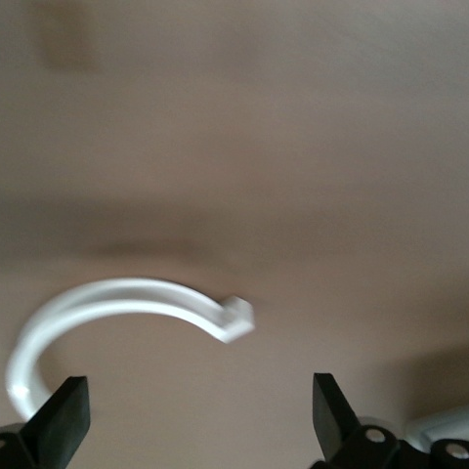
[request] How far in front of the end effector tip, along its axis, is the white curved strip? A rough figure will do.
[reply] Close to 99 millimetres.
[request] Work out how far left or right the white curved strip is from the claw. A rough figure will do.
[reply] 12 millimetres to the right, more or less.
